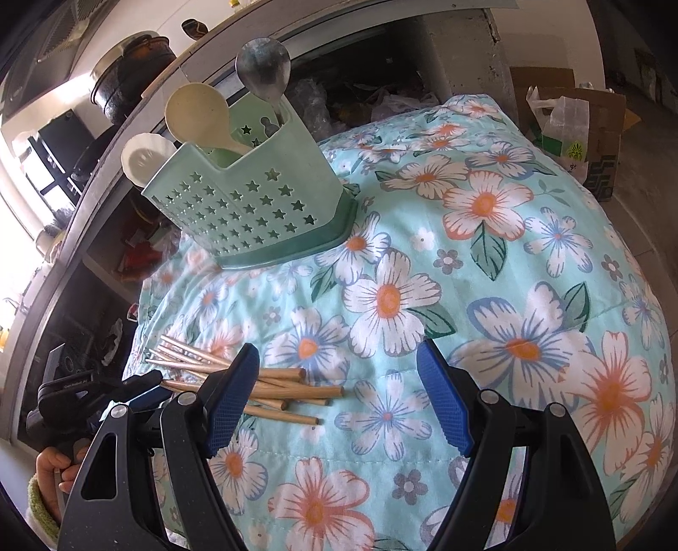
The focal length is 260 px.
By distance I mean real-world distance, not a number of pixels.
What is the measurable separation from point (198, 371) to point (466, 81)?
0.556 meters

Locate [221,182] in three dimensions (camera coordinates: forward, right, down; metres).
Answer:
(0.172, -0.086, -0.074)

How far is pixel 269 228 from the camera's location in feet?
0.696

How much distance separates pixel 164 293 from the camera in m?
0.335

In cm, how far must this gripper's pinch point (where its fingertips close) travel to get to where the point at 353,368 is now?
2.6

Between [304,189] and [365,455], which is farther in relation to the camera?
[304,189]

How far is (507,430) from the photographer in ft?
0.176

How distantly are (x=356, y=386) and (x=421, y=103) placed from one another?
1.773ft

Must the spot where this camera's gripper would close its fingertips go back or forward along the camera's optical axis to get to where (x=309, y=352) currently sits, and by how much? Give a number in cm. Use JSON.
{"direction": "forward", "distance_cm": 3.9}

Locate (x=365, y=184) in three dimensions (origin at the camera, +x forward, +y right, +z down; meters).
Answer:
(0.240, 0.029, -0.093)

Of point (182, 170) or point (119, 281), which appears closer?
point (182, 170)

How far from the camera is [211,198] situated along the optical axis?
0.619ft

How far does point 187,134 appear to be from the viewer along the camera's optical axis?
151 millimetres

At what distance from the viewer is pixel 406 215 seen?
0.608 feet

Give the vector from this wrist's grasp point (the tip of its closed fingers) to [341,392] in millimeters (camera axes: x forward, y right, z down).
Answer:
(13, 2, 29)

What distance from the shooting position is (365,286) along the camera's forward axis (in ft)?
0.563

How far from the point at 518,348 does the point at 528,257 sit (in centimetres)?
5.5

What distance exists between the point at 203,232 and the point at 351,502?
0.257 metres

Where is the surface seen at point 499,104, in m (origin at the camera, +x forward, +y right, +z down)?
(0.317, 0.294, -0.316)

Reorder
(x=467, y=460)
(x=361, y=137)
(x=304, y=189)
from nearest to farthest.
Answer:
1. (x=467, y=460)
2. (x=304, y=189)
3. (x=361, y=137)

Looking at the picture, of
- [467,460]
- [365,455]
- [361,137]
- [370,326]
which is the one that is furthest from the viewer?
[361,137]

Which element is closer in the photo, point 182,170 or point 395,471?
point 395,471

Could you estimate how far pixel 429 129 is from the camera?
294 millimetres

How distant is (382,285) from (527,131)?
2.046ft

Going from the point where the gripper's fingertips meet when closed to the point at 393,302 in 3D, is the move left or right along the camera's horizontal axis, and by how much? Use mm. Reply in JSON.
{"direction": "right", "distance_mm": 34}

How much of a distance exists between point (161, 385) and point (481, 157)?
1.223 feet

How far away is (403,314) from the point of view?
0.483ft
